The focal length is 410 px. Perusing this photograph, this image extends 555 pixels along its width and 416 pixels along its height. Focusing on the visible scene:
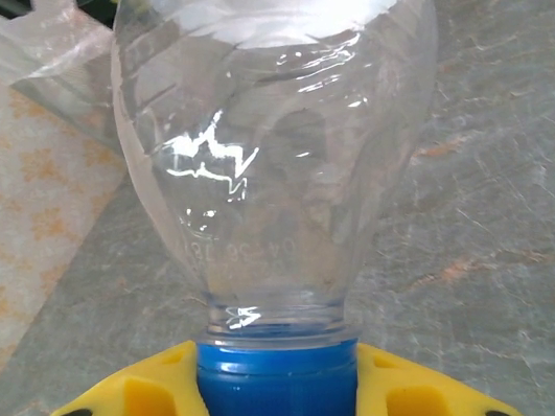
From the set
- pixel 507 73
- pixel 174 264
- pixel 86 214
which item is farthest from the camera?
pixel 86 214

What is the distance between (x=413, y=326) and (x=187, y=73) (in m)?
0.210

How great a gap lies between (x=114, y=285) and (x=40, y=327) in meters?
0.153

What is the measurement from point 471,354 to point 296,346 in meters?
0.186

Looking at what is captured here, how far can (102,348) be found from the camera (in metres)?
0.431

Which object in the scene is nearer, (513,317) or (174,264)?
(513,317)

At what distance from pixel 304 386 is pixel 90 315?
0.484 metres

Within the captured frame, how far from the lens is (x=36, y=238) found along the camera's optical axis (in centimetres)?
64.2

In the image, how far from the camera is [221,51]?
0.088m

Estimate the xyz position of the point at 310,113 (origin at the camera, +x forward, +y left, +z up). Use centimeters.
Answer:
(8.5, -0.7, 2.0)

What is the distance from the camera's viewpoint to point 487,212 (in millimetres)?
252

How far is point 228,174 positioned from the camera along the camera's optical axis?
8.0cm

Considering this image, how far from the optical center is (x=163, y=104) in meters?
0.087

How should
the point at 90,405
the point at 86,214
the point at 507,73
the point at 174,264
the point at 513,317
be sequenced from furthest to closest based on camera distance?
the point at 86,214 → the point at 174,264 → the point at 507,73 → the point at 513,317 → the point at 90,405

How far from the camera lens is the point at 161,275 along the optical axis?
1.430ft

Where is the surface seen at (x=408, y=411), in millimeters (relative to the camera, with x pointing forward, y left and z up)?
(62, -20, -32)

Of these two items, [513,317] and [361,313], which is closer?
[513,317]

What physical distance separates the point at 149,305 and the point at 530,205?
1.144ft

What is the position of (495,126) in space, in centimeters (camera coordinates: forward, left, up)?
(28.1, -15.3, 5.7)

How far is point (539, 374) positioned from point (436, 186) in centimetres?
13.4

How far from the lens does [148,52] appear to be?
0.089 meters

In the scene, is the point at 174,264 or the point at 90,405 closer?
the point at 90,405

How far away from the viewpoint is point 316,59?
0.090 meters
